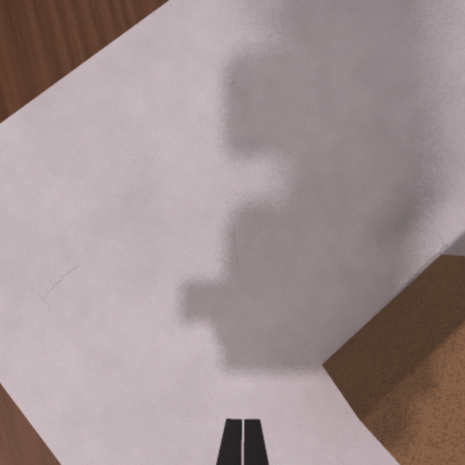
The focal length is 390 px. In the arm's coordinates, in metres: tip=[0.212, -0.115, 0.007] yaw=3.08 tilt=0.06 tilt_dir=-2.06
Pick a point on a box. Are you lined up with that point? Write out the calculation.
Box: at (451, 359)
Spot straight below the gripper: (240, 364)
Offset right in the picture ≈ 0.076 m
Offset up in the picture ≈ 0.023 m
Picture right, in the arm's axes = (cos(yaw), sin(yaw)) = (cos(3.08), sin(3.08)) = (-0.998, 0.062)
Picture up, in the arm's axes = (-sin(yaw), cos(yaw)) = (-0.062, -0.998)
Move = offset right × picture right + offset up × picture up = 0.076 × (-0.998, 0.062) + 0.023 × (-0.062, -0.998) = (-0.077, -0.018) m
Goal = tip + move = (0.212, -0.115) + (-0.077, -0.018) = (0.135, -0.133) m
Distance to move = √((-0.077)² + (-0.018)²) = 0.079 m
Lined up (within 0.02 m)? 0.079 ≥ 0.02, so no
